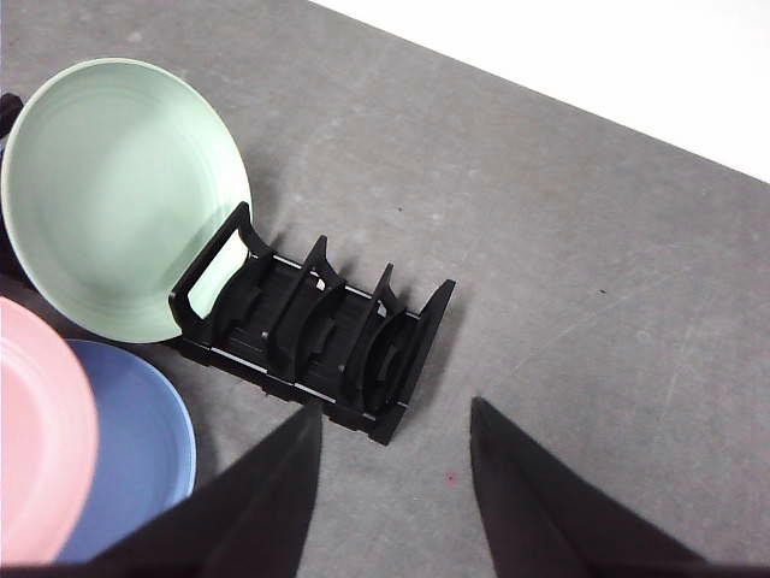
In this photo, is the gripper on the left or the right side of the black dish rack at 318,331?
Right.
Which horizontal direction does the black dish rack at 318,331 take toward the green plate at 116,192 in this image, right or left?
Left.
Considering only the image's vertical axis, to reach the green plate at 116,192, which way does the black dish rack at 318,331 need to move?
Up.
